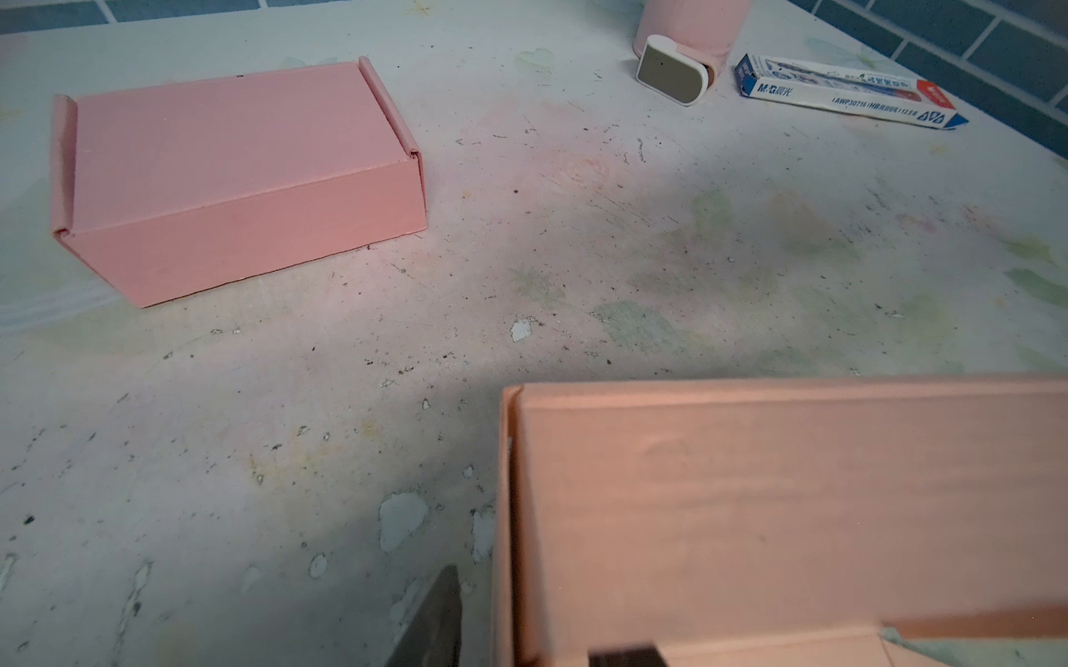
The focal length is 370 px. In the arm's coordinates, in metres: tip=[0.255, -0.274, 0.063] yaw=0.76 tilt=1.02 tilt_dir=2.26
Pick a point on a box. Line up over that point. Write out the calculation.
Box: pixel (217, 182)
Going straight down, the gripper lands at: (499, 593)
Offset right in the image ≈ -0.136 m
Offset up in the image ≈ 0.154 m
Image right, in the arm's axes = (cos(yaw), sin(yaw)) = (cos(0.76), sin(0.76)) = (0.725, 0.689)
Image up, in the arm's axes = (-sin(yaw), cos(yaw)) = (-0.689, 0.725)
Move = offset right × image right + offset up × image up = -0.136 × (0.725, 0.689) + 0.154 × (-0.689, 0.725) = (-0.205, 0.018) m
Target = tip + move = (0.255, -0.274) + (-0.205, 0.018) = (0.050, -0.256) m
Distance to move = √((-0.205)² + 0.018²) = 0.206 m
Lined up already (within 0.02 m)? 0.206 ≥ 0.02, so no
